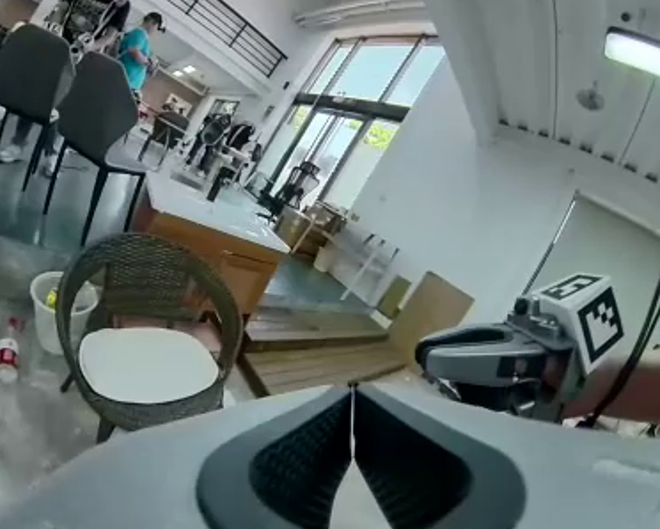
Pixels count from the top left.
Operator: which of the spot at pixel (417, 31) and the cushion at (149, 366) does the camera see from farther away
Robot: The spot at pixel (417, 31)
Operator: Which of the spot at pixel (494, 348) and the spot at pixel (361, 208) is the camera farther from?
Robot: The spot at pixel (361, 208)
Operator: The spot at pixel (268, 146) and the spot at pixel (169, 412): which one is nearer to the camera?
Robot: The spot at pixel (169, 412)
